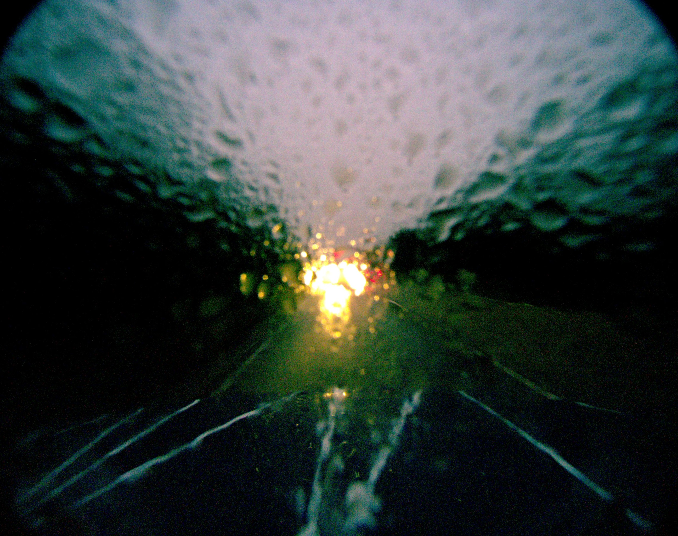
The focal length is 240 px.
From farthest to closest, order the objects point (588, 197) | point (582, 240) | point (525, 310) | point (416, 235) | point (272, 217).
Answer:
1. point (272, 217)
2. point (416, 235)
3. point (588, 197)
4. point (582, 240)
5. point (525, 310)

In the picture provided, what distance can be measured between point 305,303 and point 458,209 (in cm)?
1984

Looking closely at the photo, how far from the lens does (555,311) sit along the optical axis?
7408 millimetres

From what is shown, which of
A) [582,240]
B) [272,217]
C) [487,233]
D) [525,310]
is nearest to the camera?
[525,310]

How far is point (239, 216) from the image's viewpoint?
25521mm

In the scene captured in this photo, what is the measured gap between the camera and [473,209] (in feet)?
68.2

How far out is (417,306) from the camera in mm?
9774

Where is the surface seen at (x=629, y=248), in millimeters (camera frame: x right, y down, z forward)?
(12278, -933, 10102)

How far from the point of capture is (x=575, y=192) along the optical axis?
15235 mm

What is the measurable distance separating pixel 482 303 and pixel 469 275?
12138 mm

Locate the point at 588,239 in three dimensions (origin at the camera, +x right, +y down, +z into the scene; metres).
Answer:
(13.01, -1.64, 12.47)

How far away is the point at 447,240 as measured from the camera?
81.2 feet

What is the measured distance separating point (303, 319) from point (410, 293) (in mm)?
8327

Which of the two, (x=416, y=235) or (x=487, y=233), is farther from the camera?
(x=416, y=235)

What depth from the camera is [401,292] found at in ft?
46.6

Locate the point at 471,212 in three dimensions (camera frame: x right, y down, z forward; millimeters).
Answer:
(11352, -4996, 20556)

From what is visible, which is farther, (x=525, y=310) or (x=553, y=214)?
(x=553, y=214)

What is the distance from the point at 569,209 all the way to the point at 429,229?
52.4ft

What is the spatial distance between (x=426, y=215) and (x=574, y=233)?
22510 mm

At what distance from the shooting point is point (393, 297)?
12.6m

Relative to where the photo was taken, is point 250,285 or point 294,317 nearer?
point 294,317

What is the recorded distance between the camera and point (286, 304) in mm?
11800

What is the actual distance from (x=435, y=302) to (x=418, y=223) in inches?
986
